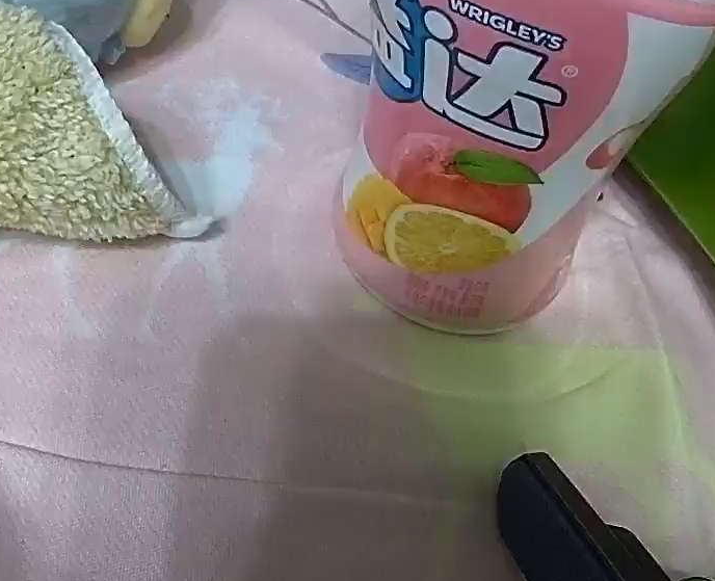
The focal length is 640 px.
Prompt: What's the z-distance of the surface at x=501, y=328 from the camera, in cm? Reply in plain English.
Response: Measured from the camera, the surface at x=501, y=328 is 14.6 centimeters away.

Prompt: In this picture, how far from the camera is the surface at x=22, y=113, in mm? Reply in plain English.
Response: The surface at x=22, y=113 is at a depth of 110 millimeters.

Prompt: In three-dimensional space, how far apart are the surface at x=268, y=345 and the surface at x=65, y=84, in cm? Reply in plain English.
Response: distance from the surface at x=268, y=345 to the surface at x=65, y=84 is roughly 7.0 centimeters

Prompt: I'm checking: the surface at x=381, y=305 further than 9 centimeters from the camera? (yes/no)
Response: Yes

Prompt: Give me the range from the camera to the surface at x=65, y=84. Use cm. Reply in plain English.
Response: From the viewpoint of this photo, the surface at x=65, y=84 is 11.6 centimeters away.

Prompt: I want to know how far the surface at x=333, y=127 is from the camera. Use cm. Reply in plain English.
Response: The surface at x=333, y=127 appears at a camera distance of 18.0 centimeters.

